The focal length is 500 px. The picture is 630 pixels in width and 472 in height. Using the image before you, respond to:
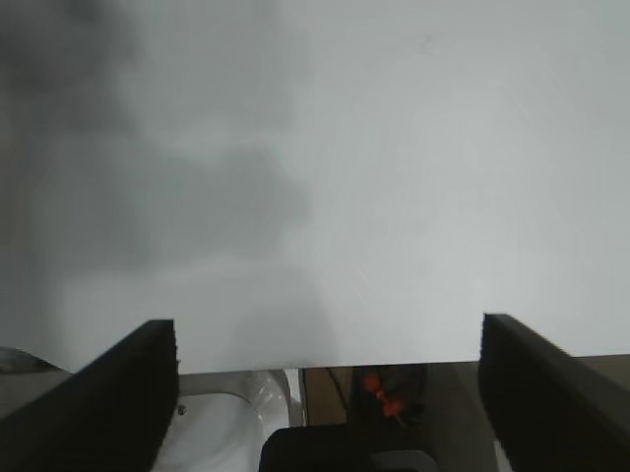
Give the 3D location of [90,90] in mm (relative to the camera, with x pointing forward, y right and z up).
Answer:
(331, -147, 88)

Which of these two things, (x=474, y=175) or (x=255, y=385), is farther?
(x=255, y=385)

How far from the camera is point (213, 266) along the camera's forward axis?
36.8 cm

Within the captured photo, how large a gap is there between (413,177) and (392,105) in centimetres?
5.2

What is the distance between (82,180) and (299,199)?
14.9cm

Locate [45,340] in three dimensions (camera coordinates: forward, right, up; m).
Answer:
(0.377, -0.201, -0.085)

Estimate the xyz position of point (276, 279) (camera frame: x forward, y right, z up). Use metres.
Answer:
(0.372, -0.030, -0.040)

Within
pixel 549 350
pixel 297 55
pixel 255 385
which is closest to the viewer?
pixel 549 350

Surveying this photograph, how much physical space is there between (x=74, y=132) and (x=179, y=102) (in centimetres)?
7.3

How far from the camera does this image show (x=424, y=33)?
32.8cm

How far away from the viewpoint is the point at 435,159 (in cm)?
35.2

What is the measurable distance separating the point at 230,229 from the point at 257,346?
0.311 ft

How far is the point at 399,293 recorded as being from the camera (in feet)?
1.243

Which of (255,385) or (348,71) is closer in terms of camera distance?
(348,71)

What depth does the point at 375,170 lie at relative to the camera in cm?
35.3

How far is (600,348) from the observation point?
0.397m

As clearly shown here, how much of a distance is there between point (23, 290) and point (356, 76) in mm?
281

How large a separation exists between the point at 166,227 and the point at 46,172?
0.086m

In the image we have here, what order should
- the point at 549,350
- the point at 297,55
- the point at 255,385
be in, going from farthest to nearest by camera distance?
1. the point at 255,385
2. the point at 297,55
3. the point at 549,350

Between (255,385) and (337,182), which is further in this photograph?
(255,385)

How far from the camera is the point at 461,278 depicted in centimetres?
37.8

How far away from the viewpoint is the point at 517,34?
1.084 ft

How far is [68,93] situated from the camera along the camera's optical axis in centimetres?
33.1
